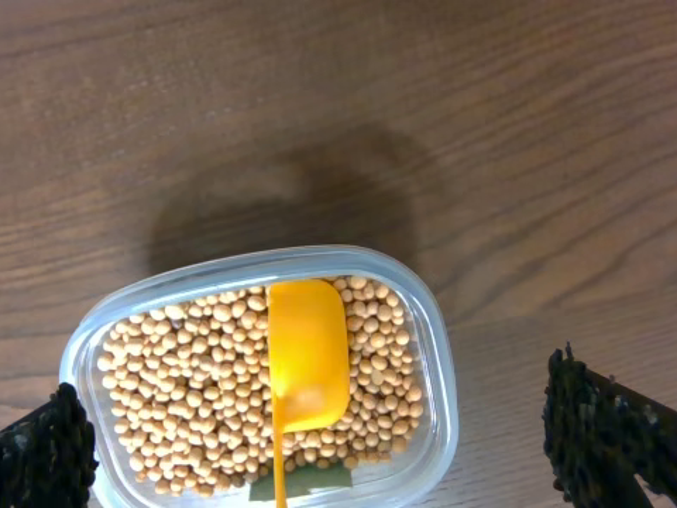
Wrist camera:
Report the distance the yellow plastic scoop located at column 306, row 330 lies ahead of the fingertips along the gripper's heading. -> 8.3 centimetres
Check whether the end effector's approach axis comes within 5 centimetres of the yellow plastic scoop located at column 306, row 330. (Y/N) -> Y
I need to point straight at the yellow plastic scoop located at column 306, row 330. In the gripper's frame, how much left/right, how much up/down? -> 0.2 centimetres right, then 3.5 centimetres down
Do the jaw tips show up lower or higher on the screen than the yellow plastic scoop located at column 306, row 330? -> lower
